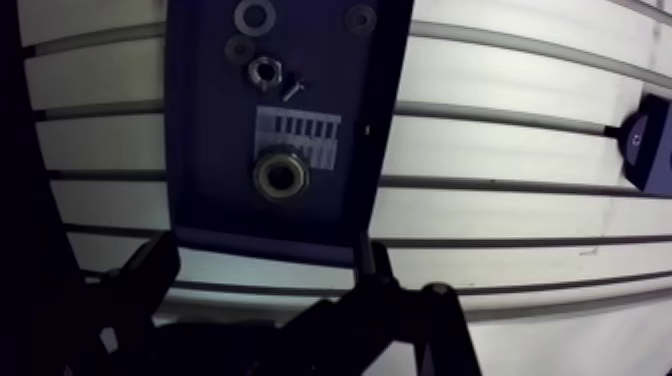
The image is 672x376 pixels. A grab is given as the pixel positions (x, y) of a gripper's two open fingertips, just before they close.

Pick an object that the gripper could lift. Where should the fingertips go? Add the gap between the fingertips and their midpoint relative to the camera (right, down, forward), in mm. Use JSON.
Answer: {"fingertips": [[241, 46], [293, 94]], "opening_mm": 41, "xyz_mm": [-36, -72, 206]}

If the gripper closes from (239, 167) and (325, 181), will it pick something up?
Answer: Yes

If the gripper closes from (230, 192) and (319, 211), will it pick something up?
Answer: No

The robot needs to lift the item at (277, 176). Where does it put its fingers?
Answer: [[236, 159], [328, 184]]

